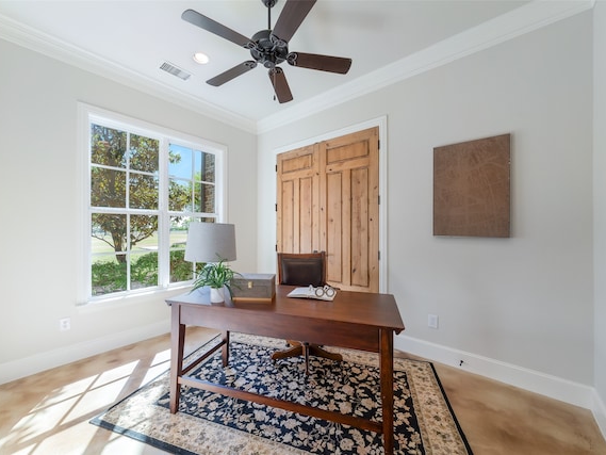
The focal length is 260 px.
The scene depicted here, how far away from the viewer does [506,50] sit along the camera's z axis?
216cm

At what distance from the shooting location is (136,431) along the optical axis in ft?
4.91

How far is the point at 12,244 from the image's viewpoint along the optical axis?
1.99 metres

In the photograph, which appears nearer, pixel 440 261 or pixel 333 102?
pixel 440 261

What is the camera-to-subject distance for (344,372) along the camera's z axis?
2172 mm

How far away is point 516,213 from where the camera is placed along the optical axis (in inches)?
83.2

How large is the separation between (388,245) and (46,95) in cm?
344

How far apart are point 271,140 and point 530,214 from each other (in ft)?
10.4

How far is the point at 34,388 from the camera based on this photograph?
187cm

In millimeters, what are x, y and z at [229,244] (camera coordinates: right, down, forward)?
(-538, 124, 1855)

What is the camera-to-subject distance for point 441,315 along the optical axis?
8.01 ft

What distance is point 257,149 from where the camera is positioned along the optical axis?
4.11m

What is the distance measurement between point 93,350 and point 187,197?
1879 mm

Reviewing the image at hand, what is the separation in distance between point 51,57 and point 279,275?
280cm

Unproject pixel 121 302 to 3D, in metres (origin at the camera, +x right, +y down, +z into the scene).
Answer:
(-1.88, 0.77, 2.60)

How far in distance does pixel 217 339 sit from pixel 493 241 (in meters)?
2.81

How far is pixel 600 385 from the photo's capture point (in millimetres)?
1745

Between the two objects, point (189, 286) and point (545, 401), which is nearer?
point (545, 401)

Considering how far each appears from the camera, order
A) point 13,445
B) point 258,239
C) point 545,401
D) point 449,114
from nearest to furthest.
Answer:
point 13,445 → point 545,401 → point 449,114 → point 258,239

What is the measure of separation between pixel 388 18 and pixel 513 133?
4.40 feet

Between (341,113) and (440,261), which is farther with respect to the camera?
(341,113)

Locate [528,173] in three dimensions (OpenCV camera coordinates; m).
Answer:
(1.72, -0.41, 2.07)

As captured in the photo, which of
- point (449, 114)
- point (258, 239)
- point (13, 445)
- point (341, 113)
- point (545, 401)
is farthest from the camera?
point (258, 239)
